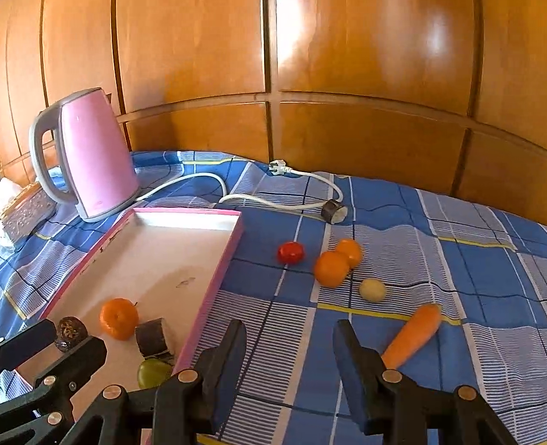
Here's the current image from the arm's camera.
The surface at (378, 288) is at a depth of 9 in.
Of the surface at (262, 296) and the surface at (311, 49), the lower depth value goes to the surface at (262, 296).
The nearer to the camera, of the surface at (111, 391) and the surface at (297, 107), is the surface at (111, 391).
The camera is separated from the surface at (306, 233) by 14 in.
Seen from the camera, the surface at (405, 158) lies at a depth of 18 in.
